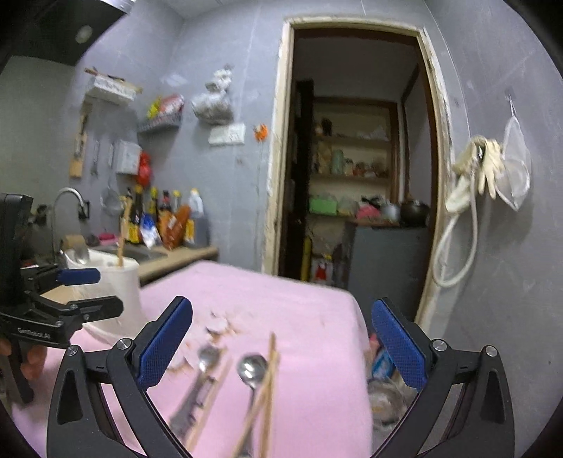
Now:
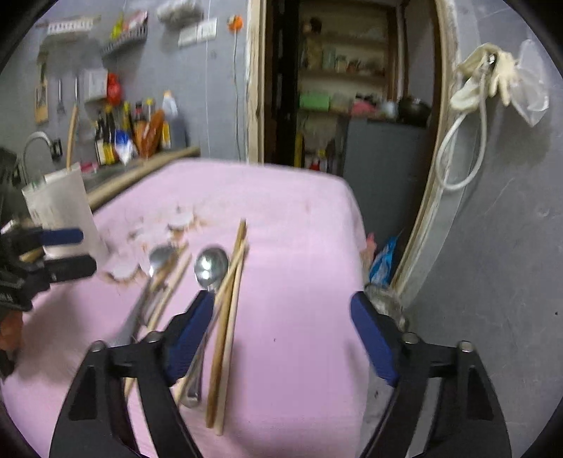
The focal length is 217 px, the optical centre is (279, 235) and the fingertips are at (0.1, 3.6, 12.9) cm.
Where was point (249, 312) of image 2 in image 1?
[285, 405]
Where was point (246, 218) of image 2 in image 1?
[274, 331]
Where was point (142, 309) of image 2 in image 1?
[197, 395]
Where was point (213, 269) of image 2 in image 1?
[256, 371]
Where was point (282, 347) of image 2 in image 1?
[310, 435]
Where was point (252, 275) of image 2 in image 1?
[285, 377]
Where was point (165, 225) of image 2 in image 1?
[203, 327]
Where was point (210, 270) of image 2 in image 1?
[253, 372]
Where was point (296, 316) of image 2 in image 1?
[320, 407]
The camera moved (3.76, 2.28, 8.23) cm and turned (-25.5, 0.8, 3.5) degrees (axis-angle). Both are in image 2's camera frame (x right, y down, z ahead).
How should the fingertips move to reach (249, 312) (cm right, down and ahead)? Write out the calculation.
In image 1: (285, 405)
Lens distortion: too large to triangulate
Depth by eye: about 17.5 cm
Right of the camera: about -2.5 cm
Down from the camera: about 6.5 cm
From the fingertips = (right, down, depth) - fingertips = (-2.5, 6.5, 17.5) - (0.1, 3.6, 12.9) = (-2.6, 2.9, 4.6) cm
Would the fingertips close on that exact spot? no
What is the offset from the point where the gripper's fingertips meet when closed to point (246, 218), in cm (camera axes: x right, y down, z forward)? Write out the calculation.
In image 1: (274, 331)
Lens distortion: small
Corrected for the turn = (274, 331) rotated by (25.5, -0.8, -3.5) degrees = (274, 229)
Disparity in x = 274 - 246 = 28 px
Pixels from centre = 274 - 279 = -5 px
Depth = (focal length * move right - pixels from centre * move ahead) / disparity = (217 * 3.76 - (-5) * 8.23) / 28 = (815.92 - (-41.15)) / 28 = 857.07 / 28 = 30.6 cm
Right of the camera = (x - centre x) * depth / focal length = (246 - 279) * 30.6 / 217 = -4.7 cm
Down from the camera = (y - centre y) * depth / focal length = (218 - 235) * 30.6 / 217 = -2.4 cm
From the fingertips = (right, down, depth) - fingertips = (-4.7, -2.4, 30.6) - (0.1, 3.6, 12.9) = (-4.8, -6.0, 17.7) cm
Would the fingertips close on that exact spot? no
